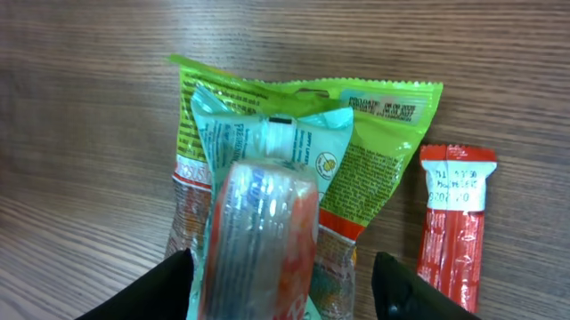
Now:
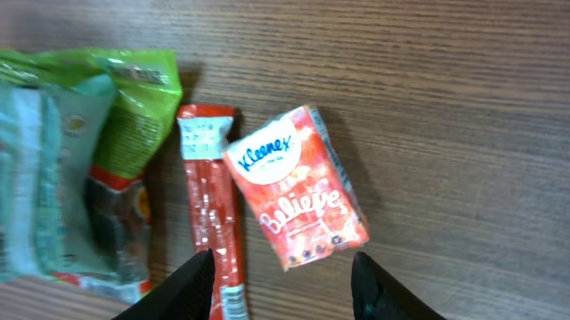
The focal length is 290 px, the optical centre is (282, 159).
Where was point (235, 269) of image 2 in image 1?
out of view
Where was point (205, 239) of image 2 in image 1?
hidden
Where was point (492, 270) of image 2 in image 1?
out of view
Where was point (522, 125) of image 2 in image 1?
out of view
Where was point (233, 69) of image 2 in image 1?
[494, 105]
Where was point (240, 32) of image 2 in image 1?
[512, 63]
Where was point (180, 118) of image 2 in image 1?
[427, 161]
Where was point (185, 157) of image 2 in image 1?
[433, 206]
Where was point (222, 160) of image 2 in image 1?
[482, 213]
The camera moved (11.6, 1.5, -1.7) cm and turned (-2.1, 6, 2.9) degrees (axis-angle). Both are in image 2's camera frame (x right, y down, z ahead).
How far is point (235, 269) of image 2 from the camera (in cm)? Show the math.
Match in image 1: out of view, so can't triangulate
Depth ≈ 18.0 cm
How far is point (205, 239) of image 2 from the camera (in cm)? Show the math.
Match in image 1: hidden, so can't triangulate
Depth ≈ 17.8 cm
